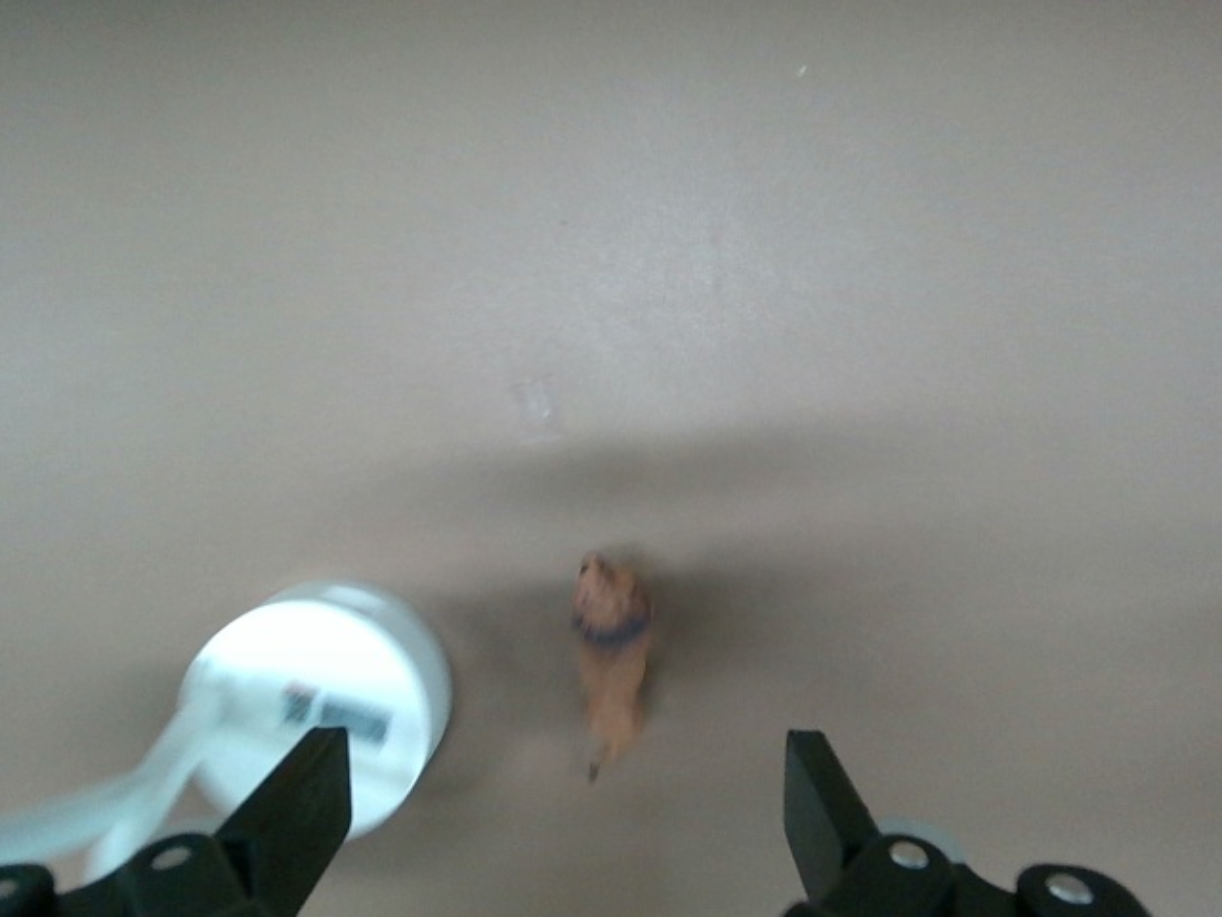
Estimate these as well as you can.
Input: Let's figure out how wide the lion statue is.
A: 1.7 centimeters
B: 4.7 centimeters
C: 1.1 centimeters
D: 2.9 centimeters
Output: D
